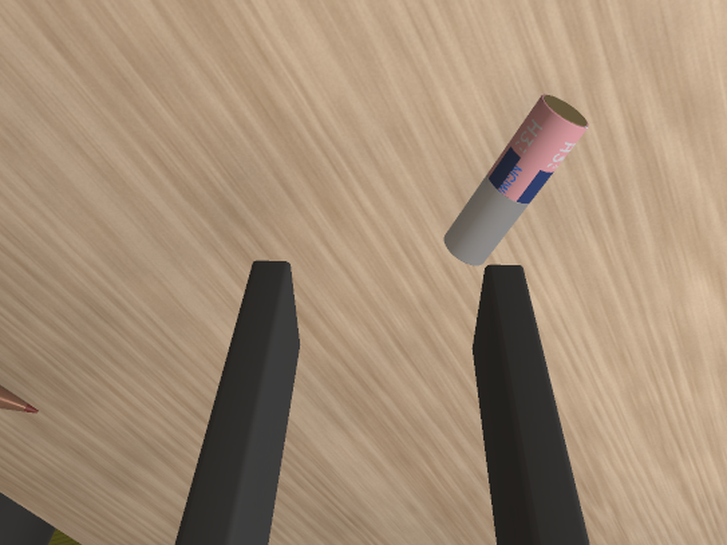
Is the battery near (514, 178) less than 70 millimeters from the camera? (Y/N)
N.
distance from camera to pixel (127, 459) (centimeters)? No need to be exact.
28 centimeters.
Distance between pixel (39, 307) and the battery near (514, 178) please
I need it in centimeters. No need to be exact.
17 centimeters.
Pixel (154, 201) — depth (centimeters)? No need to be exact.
19 centimeters.
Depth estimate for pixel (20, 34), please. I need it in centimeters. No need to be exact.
16 centimeters.
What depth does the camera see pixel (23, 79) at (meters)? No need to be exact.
0.17 meters.
